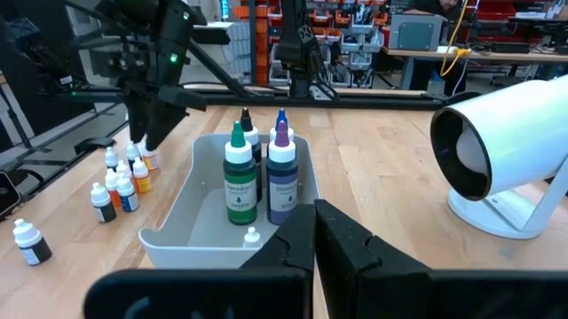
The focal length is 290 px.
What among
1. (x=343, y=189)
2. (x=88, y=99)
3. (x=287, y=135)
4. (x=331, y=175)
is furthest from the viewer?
(x=88, y=99)

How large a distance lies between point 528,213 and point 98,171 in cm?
58.3

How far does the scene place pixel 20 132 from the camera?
2.174 metres

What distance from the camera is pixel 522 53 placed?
2163mm

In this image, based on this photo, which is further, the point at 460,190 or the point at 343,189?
the point at 343,189

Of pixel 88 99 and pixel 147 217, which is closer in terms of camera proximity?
pixel 147 217

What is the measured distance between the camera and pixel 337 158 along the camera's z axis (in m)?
0.485

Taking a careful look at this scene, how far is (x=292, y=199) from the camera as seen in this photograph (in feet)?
1.046

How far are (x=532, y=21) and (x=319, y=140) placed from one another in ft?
13.384

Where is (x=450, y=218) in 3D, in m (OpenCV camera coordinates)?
(0.206, 0.072, 0.354)

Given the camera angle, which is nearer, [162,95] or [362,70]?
[162,95]

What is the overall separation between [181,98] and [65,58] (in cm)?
54.4

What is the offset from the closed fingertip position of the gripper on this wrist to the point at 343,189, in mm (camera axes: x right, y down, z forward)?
(71, 22, 296)

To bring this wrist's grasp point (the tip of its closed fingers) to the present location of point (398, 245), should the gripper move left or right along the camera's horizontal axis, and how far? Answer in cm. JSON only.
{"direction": "right", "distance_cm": 11.4}

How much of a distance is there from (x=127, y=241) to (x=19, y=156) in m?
2.598

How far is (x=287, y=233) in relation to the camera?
7.5cm

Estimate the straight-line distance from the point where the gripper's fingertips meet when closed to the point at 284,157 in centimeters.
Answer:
18.3

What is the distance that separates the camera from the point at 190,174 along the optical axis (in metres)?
0.322

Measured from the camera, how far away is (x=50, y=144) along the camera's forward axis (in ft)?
7.594

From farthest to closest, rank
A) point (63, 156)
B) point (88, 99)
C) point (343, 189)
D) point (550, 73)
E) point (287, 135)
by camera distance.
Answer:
1. point (550, 73)
2. point (63, 156)
3. point (88, 99)
4. point (343, 189)
5. point (287, 135)

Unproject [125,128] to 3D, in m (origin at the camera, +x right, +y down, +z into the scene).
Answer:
(-0.321, -0.064, 0.573)

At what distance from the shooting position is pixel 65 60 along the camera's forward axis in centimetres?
67.7

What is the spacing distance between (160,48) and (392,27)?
83.98 inches

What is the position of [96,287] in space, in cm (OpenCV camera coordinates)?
(-2.3, 1.6, 3.5)

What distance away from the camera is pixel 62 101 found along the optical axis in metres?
0.702

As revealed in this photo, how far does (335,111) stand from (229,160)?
451 millimetres

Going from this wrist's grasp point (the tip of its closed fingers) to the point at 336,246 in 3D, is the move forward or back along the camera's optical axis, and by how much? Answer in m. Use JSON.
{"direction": "back", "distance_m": 0.036}
